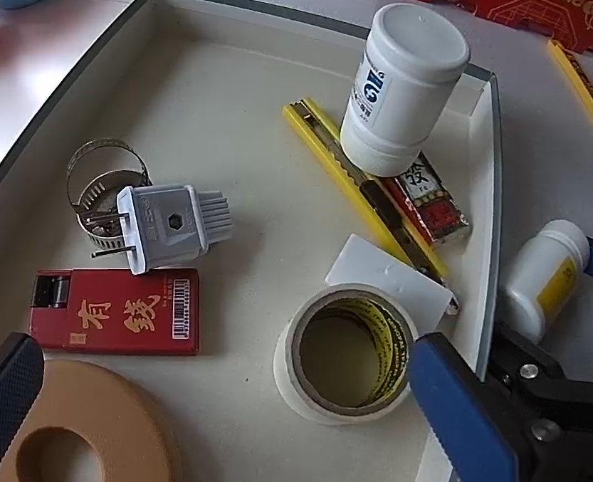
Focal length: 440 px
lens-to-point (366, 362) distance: 168 mm
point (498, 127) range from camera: 197 mm
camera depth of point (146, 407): 134 mm
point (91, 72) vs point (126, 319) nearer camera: point (126, 319)
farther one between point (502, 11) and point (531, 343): point (502, 11)
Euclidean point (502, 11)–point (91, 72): 308 mm
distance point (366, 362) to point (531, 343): 65 mm
